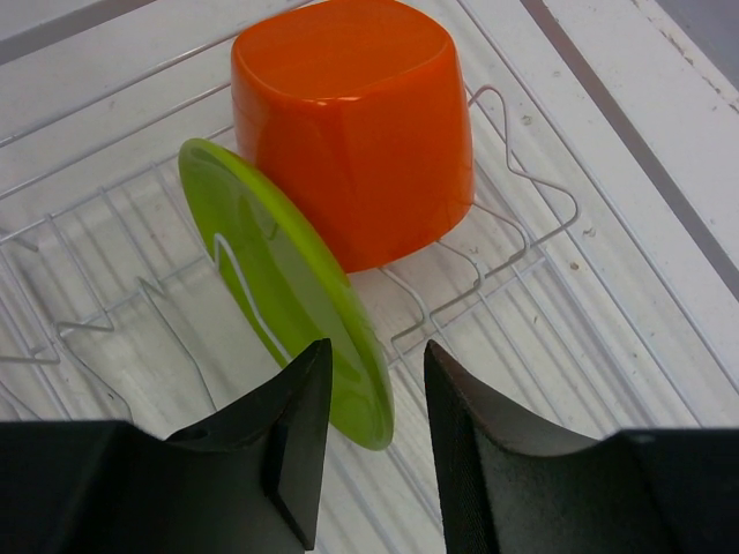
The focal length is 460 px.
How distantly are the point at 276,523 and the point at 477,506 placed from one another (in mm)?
35

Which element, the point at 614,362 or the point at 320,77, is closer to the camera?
the point at 320,77

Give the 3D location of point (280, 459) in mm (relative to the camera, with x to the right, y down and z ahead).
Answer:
(-17, 31, 79)

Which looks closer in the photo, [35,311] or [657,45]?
[35,311]

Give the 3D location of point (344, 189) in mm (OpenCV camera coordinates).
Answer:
(-13, -37, 180)

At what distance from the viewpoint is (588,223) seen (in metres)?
0.313

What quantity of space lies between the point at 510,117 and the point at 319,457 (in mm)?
280

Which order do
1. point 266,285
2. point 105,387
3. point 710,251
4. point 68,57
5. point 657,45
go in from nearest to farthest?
point 266,285 < point 105,387 < point 68,57 < point 710,251 < point 657,45

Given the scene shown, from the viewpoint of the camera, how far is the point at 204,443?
2.76 inches

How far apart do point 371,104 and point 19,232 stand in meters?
0.230

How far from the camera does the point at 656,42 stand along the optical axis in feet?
1.149

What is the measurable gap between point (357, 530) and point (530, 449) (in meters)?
0.228

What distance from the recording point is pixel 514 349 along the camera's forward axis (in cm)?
28.8

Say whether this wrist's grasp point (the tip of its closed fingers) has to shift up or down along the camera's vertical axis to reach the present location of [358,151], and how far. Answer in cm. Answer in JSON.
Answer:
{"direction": "up", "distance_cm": 6.8}

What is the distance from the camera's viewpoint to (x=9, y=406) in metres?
0.244

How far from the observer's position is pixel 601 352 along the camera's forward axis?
297mm

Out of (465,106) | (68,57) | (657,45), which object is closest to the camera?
(465,106)

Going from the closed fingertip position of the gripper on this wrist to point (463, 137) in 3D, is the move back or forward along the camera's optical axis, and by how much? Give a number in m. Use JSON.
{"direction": "forward", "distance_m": 0.044}

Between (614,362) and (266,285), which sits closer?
(266,285)

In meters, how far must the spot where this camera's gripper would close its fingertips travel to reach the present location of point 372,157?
0.071

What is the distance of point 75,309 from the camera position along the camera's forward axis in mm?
258

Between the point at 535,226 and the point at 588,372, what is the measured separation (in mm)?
102

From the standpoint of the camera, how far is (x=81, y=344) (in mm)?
255

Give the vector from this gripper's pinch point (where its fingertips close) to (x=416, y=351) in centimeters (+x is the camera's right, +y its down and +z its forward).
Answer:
(2.4, 2.3, 13.1)

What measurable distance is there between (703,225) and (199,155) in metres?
0.341

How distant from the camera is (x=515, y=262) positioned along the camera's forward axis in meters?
0.300

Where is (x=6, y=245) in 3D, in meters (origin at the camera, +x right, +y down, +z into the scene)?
(-0.215, -0.023, 0.259)
